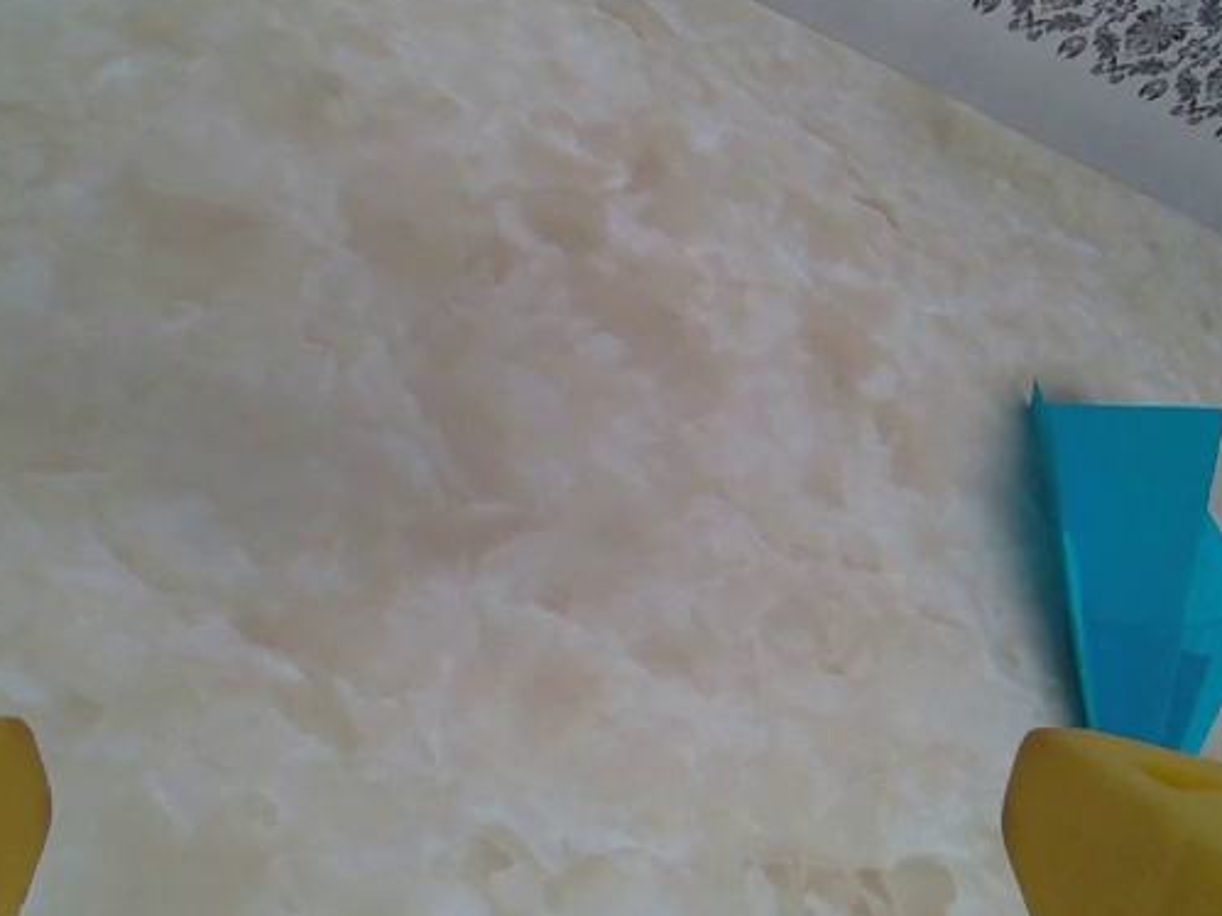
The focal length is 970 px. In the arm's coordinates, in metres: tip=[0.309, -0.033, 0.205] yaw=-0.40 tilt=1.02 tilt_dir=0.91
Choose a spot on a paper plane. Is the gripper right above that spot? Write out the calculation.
Paper plane: at (1162, 603)
Where the gripper would land: (236, 891)
Gap right in the image ≈ 0.336 m
Gap up in the image ≈ 0.109 m
Image right, in the arm's axes = (cos(yaw), sin(yaw)) = (cos(-0.40), sin(-0.40)) = (0.921, -0.389)
Image up, in the arm's axes = (-sin(yaw), cos(yaw)) = (0.389, 0.921)
Move = gap right × image right + gap up × image up = 0.336 × (0.921, -0.389) + 0.109 × (0.389, 0.921) = (0.352, -0.030) m
New position = tip + move = (0.309, -0.033) + (0.352, -0.030) = (0.661, -0.063) m
Length of the move = √(0.352² + (-0.030)²) = 0.353 m
Lined up (within 0.02 m)? 0.353 ≥ 0.02, so no
